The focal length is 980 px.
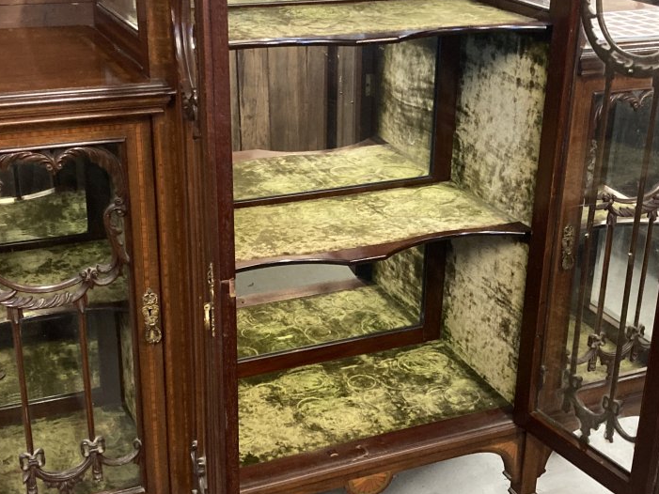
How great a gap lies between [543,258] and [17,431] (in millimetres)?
1057

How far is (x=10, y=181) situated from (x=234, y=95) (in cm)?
73

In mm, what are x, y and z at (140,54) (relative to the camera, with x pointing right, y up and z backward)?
(-313, 321, -1639)

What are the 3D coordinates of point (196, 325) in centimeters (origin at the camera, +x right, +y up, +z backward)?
(-23, -13, -168)

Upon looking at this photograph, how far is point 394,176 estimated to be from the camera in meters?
2.28

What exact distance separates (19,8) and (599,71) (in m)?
1.18

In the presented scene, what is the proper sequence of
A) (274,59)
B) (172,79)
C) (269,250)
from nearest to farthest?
(172,79) → (269,250) → (274,59)

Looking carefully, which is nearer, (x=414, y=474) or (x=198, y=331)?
(x=198, y=331)

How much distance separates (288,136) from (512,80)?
57 centimetres

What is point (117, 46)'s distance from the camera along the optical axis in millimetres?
1803

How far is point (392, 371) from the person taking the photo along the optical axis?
7.73ft

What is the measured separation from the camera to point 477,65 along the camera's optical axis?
215cm

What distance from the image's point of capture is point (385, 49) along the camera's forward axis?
7.70ft

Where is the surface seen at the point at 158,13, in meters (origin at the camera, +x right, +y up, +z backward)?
(-0.27, 0.37, -1.57)

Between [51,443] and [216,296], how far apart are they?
0.56m

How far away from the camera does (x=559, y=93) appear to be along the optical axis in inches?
72.7

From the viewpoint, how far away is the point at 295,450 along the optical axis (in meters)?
2.03

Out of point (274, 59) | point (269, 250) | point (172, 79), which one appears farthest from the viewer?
point (274, 59)

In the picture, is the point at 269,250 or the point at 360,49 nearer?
the point at 269,250

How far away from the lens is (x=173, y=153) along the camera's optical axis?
5.31ft

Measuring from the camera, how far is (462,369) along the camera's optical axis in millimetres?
2364

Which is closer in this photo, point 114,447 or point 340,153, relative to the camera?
point 114,447

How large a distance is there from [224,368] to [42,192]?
19.6 inches
